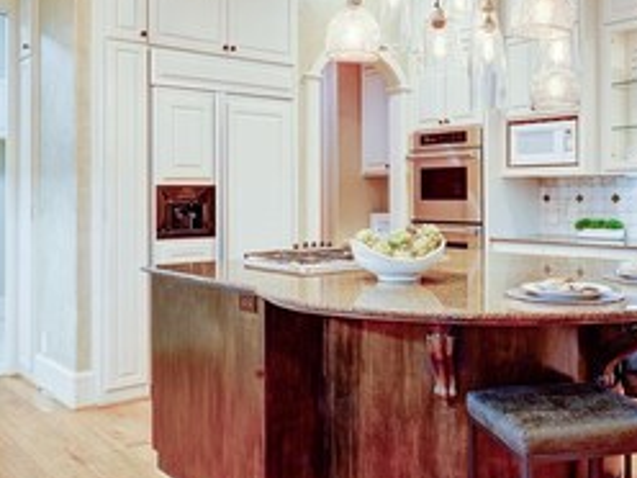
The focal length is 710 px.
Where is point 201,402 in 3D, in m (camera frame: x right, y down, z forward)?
(-0.42, 0.60, 2.71)

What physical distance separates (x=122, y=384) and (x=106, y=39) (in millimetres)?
1877

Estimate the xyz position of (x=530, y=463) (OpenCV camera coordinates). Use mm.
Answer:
(525, 548, 1743)

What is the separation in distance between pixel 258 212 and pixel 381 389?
2.36m

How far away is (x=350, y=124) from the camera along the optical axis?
6.36 metres

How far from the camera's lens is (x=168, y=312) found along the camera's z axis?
2907 mm

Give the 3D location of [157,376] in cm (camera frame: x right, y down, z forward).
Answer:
(-65, 56, 302)

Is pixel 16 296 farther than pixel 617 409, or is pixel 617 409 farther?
pixel 16 296

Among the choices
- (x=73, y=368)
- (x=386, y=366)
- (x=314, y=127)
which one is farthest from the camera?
(x=314, y=127)

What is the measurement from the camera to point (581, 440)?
175 cm

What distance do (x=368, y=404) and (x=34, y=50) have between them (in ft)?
10.5

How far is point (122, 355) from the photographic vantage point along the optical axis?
159 inches

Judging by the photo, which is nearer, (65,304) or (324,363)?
(324,363)

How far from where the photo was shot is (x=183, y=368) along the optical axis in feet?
9.25

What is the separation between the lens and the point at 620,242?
4208 millimetres

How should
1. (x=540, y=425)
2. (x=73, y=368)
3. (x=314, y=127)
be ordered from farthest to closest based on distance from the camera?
1. (x=314, y=127)
2. (x=73, y=368)
3. (x=540, y=425)

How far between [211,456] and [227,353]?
42 centimetres

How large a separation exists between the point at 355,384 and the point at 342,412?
0.41 feet

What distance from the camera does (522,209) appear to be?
4.98 meters

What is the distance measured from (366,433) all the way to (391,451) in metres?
0.11

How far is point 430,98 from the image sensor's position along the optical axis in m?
5.11

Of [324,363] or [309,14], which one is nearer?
[324,363]

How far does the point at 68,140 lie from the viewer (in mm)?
3958
